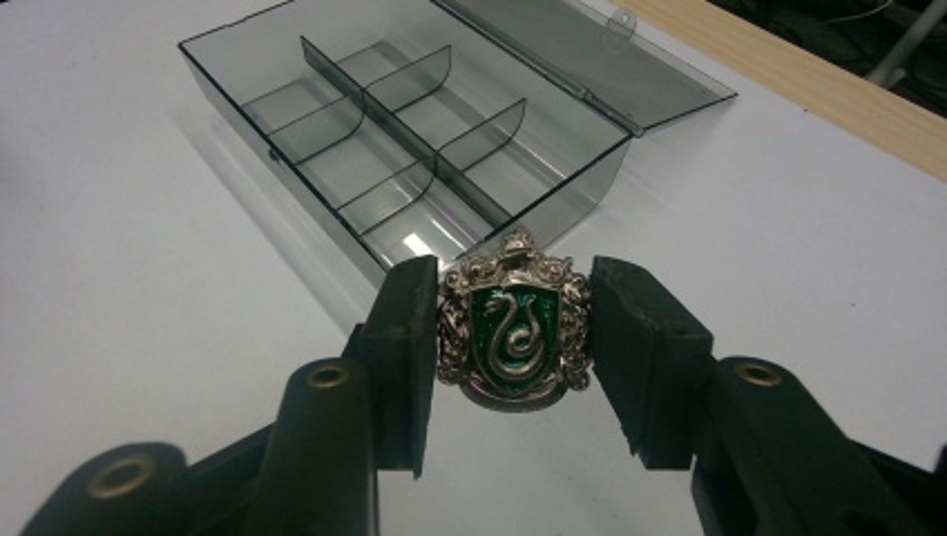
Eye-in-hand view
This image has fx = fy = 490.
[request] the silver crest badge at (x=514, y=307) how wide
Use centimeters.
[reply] 2.7
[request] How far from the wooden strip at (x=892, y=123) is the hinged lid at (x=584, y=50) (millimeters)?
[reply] 184
